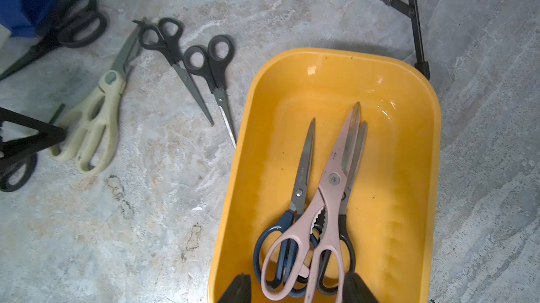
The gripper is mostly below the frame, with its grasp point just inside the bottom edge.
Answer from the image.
wrist cam up-down from the gripper axis to the cream-handled scissors seen at (92, 120)	up: 9 mm
the cream-handled scissors seen at (92, 120) horizontal side vs hand	left
three-part TCP move to the mustard-yellow storage box seen at (313, 56)	right: 17 mm; up: 78 mm; forward: 157 mm
the cream-handled scissors seen at (92, 120) ahead of fingertips along the approach axis	197 mm
